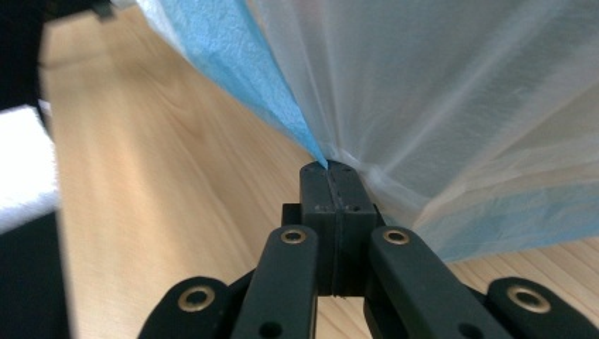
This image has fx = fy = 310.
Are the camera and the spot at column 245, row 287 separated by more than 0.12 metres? no
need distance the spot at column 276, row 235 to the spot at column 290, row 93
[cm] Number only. 9
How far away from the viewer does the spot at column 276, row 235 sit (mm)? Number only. 72
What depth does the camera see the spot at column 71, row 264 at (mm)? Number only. 168
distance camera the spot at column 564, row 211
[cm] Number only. 16
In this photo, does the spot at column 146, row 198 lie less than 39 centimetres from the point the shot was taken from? yes
